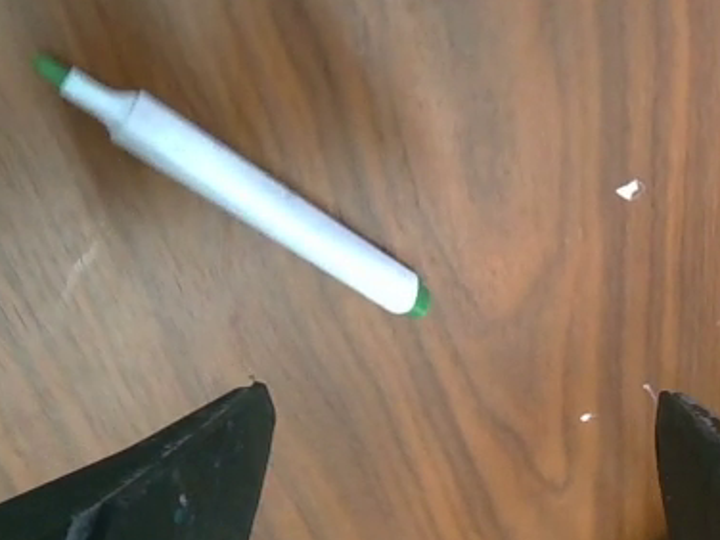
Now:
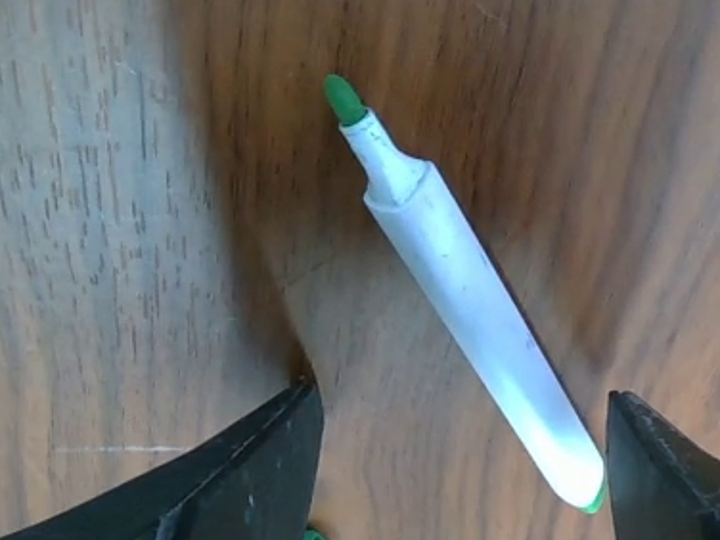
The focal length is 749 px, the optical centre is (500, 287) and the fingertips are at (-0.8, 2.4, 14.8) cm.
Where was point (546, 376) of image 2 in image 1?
[326, 221]
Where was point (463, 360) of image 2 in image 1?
[259, 234]
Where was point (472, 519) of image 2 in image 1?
[355, 370]
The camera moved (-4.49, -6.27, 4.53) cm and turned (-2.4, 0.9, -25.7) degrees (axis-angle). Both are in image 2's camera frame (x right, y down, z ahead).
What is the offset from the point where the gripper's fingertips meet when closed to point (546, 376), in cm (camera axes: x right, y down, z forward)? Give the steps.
In image 1: (326, 221)
Lens distortion: small
Corrected for the turn = (326, 221) rotated by (2.4, -0.9, 25.7) degrees = (366, 118)
Disparity in y = 118 - 376 = -258 px
Pixels from centre = 118 - 287 = -169 px
Depth = (focal length * move down - pixels from centre * move ahead) / disparity = (749 * (-6.27) - (-169) * 4.53) / (-258) = (-4696.23 - (-765.57)) / (-258) = -3930.66 / (-258) = 15.2 cm
Right of the camera = (x - centre x) * depth / focal length = (546 - 500) * 15.2 / 749 = 0.9 cm
Down from the camera = (y - centre y) * depth / focal length = (376 - 287) * 15.2 / 749 = 1.8 cm
Offset = (right, down, depth) - fingertips = (0.9, 1.8, 15.2) - (-0.8, 2.4, 14.8) = (1.7, -0.6, 0.4) cm
Between the fingers? maybe
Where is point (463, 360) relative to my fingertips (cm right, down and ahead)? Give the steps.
In image 1: (259, 234)
Lens distortion: small
Corrected for the turn = (259, 234) rotated by (2.4, -0.9, 25.7) degrees = (299, 100)
Disparity in y = 100 - 360 = -260 px
Pixels from centre = 100 - 287 = -187 px
Depth = (focal length * move down - pixels from centre * move ahead) / disparity = (749 * (-6.27) - (-187) * 4.53) / (-260) = (-4696.23 - (-847.11)) / (-260) = -3849.12 / (-260) = 14.8 cm
Right of the camera = (x - centre x) * depth / focal length = (463 - 500) * 14.8 / 749 = -0.7 cm
Down from the camera = (y - centre y) * depth / focal length = (360 - 287) * 14.8 / 749 = 1.4 cm
Offset = (right, down, depth) - fingertips = (-0.7, 1.4, 14.8) - (-0.8, 2.4, 14.8) = (0.1, -1.0, 0.0) cm
Between the fingers? maybe
